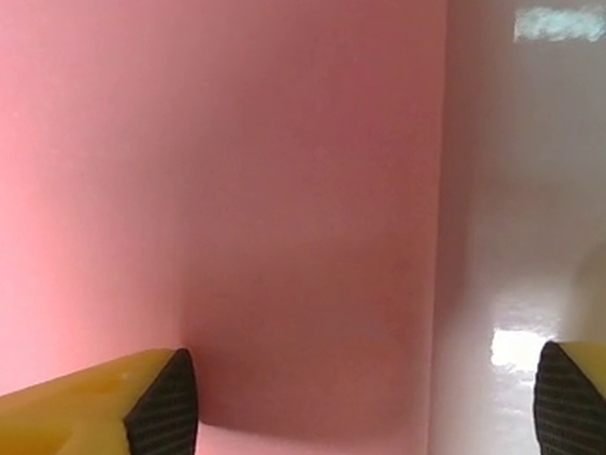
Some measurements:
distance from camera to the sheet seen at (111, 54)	4 inches.
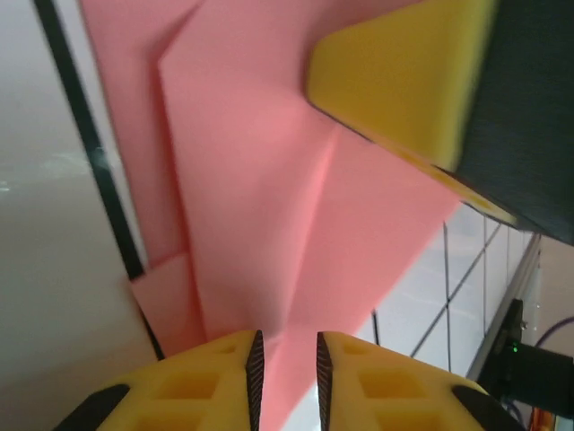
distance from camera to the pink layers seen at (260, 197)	4 inches.
